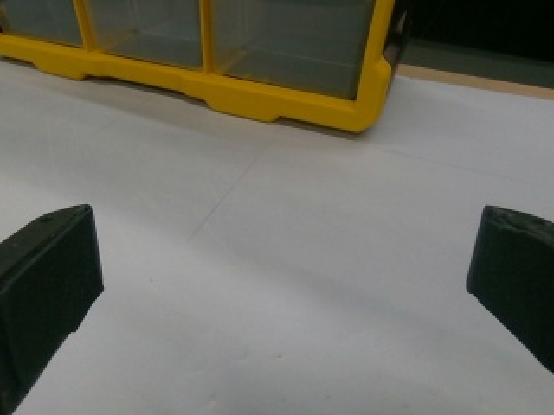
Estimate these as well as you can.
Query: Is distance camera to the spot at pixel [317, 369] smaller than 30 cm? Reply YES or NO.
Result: YES
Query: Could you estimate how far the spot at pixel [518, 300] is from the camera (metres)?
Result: Depth: 0.081 m.
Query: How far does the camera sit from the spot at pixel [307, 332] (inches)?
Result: About 6.3 in.
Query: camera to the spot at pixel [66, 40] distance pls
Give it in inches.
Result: Estimated at 13.0 in.
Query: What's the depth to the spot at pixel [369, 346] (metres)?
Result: 0.157 m, roughly.
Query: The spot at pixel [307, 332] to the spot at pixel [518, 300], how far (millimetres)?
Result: Around 93 mm, point to point.
